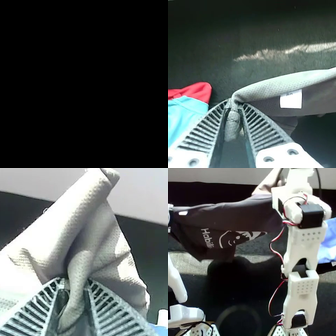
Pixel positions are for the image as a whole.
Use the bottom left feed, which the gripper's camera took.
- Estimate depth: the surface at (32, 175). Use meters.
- 0.454 meters.
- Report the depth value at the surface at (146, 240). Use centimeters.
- 44.1 centimeters.
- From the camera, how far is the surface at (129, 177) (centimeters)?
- 40.2 centimeters.
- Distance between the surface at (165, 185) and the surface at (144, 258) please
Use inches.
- 4.8 inches.
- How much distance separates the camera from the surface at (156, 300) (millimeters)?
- 384 millimeters.
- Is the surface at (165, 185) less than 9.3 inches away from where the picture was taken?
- Nope.
